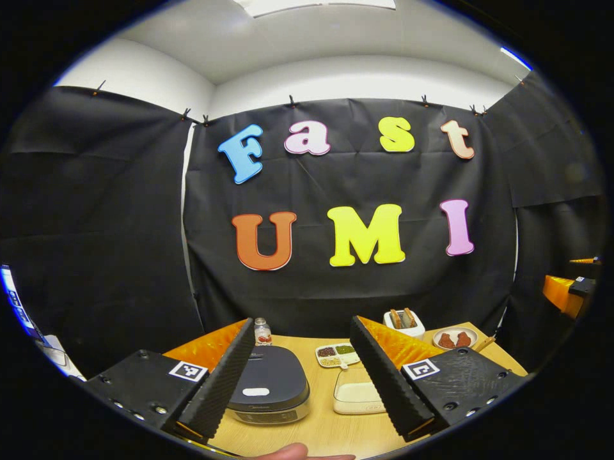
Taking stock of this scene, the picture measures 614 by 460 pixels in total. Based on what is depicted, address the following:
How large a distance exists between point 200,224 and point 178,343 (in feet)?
2.534

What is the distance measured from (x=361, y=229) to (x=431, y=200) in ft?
1.194

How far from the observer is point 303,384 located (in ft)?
0.907

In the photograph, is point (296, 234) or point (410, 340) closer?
point (410, 340)

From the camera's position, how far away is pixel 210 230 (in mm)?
1003

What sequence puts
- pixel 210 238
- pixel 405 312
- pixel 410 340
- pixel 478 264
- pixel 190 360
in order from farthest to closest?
1. pixel 210 238
2. pixel 478 264
3. pixel 405 312
4. pixel 410 340
5. pixel 190 360

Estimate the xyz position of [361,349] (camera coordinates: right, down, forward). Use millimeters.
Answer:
(36, 90, 110)

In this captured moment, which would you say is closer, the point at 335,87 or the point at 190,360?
the point at 190,360

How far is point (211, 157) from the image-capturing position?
3.401ft

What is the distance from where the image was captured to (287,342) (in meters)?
0.692

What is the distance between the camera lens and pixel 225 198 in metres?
1.021

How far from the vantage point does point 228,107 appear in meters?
1.209

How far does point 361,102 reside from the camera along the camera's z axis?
2.952ft

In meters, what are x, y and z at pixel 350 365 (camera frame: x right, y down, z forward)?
(0.139, 0.488, 0.502)

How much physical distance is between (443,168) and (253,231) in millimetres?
990

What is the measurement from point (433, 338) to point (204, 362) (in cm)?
74.6

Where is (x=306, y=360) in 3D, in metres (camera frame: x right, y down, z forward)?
(-0.003, 0.494, 0.556)

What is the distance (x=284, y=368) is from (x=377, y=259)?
647mm

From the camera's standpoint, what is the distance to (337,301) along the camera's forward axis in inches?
33.16

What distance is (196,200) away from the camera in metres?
1.010

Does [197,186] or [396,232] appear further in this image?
[197,186]

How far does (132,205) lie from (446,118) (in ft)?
5.431

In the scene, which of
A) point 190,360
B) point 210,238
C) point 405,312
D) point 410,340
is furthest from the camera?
point 210,238
